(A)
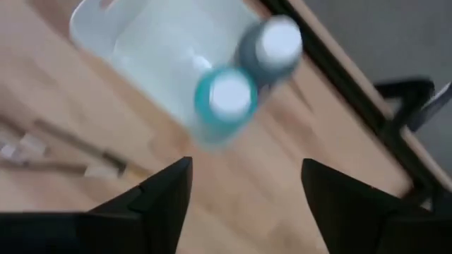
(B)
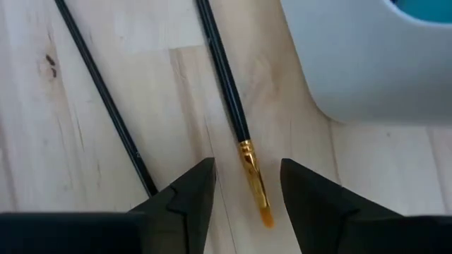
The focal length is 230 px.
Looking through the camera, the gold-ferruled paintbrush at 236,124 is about 11.0 cm away.
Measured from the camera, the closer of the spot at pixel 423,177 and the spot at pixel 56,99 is the spot at pixel 56,99.
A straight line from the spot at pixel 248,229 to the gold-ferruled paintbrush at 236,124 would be 5.1 cm long.
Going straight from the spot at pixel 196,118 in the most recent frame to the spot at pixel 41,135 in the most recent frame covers 6.7 cm.
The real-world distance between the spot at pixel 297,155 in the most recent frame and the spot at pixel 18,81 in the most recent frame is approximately 13.1 cm.
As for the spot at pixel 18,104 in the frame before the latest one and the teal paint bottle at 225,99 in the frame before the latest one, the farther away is the spot at pixel 18,104 in the frame before the latest one.
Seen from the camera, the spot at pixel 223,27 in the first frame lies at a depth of 31.0 cm.
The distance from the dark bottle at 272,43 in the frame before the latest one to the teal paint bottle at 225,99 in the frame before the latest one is 4.8 cm.
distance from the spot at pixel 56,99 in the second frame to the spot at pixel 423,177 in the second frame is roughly 19.1 cm
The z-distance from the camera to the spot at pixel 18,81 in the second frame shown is 9.9 cm.
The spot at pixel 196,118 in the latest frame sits 11.0 cm from the camera.
